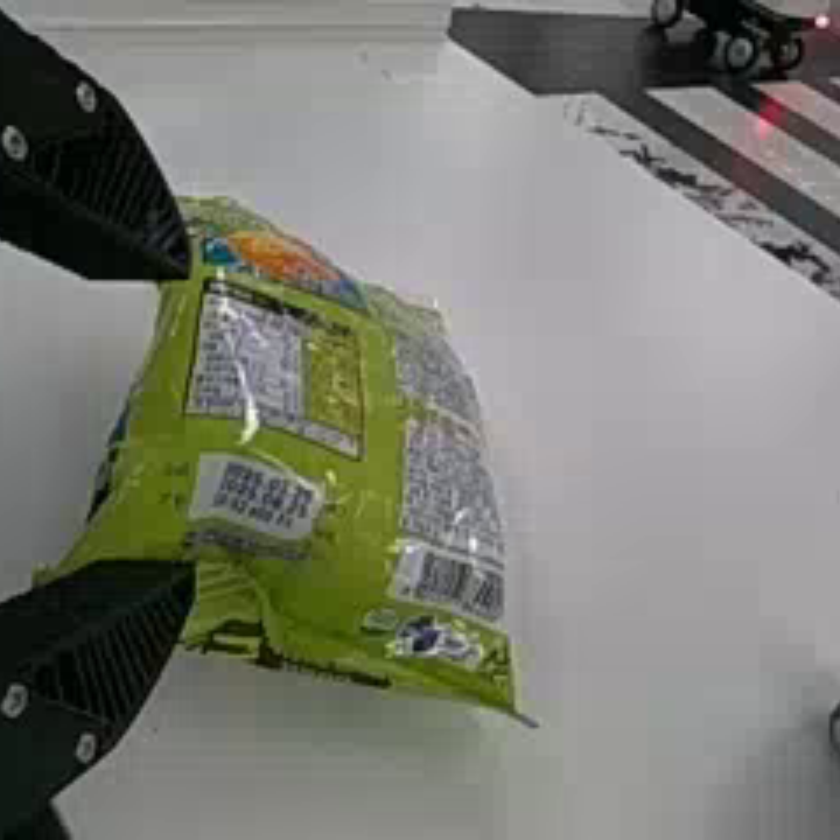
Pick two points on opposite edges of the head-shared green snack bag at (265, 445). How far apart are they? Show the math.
Real size: about 13.1 cm
Edge pixels: (133, 396), (503, 534)
Size in the image = sqrt((503 - 133)^2 + (534 - 396)^2) = 395 px
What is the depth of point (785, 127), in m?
3.535
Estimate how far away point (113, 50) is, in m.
0.557
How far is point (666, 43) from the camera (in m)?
4.009
